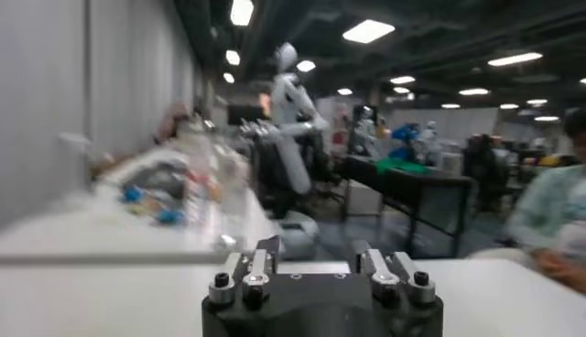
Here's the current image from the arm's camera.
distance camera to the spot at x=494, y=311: 52.4 centimeters
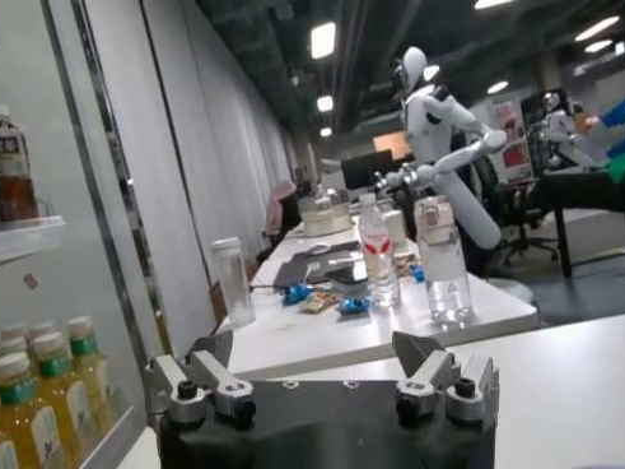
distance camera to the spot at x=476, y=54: 560.0 centimeters
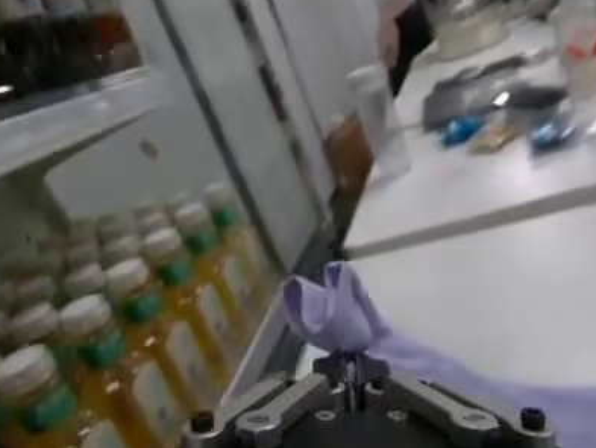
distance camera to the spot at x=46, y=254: 67.8 centimeters
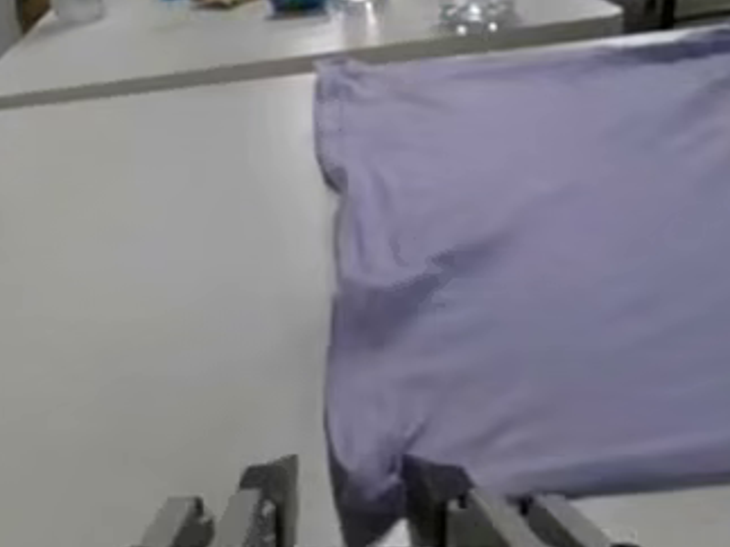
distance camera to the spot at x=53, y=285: 31.0 centimeters
